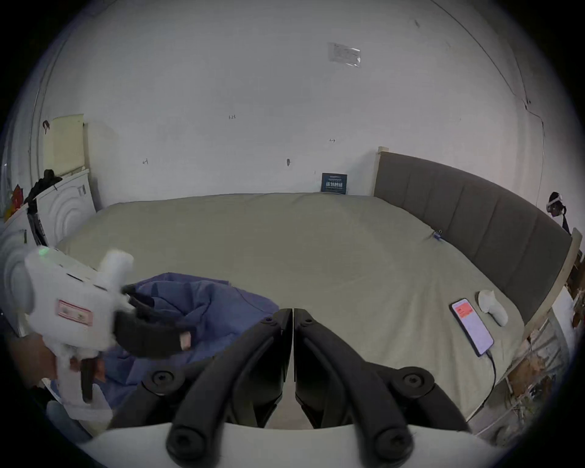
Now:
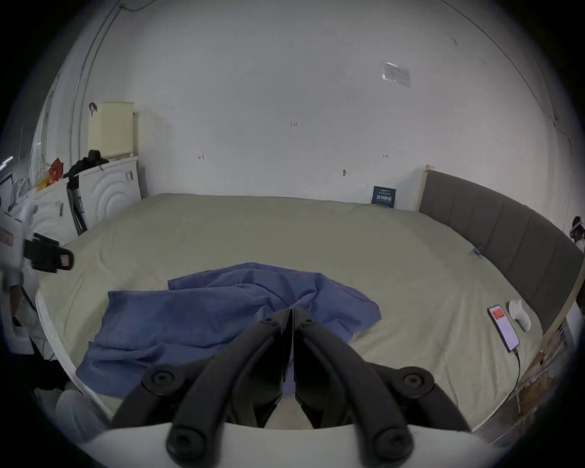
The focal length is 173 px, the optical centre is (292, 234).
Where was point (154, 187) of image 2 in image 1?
[106, 198]
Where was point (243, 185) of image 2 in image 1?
[187, 186]
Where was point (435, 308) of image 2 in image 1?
[372, 312]
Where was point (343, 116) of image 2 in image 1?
[284, 103]
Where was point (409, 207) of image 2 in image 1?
[363, 191]
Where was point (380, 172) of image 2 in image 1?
[327, 158]
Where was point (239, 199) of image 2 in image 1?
[181, 202]
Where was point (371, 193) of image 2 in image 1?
[319, 181]
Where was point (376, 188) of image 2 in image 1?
[324, 175]
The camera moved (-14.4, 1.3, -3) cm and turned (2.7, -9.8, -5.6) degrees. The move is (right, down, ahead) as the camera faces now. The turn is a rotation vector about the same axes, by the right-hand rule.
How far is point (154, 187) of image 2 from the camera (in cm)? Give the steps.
Same point in image 1: (106, 198)
Lens distortion: too large to triangulate
Estimated depth ≈ 112.0 cm
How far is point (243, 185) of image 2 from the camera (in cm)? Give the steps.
Same point in image 1: (187, 186)
Lens distortion: too large to triangulate
Estimated depth ≈ 109.5 cm
